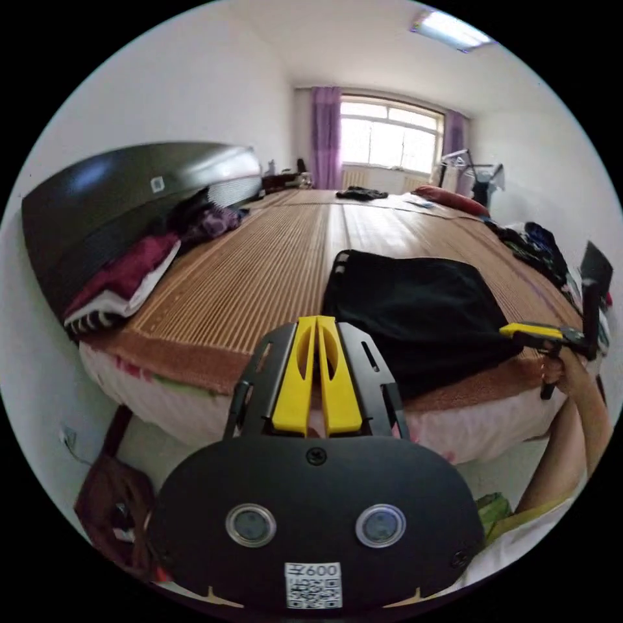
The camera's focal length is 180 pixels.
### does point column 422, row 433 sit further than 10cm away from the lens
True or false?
True

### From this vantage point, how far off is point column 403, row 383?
About 25.3cm

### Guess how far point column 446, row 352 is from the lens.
About 27.0cm

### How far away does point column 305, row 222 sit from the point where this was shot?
About 89.6cm

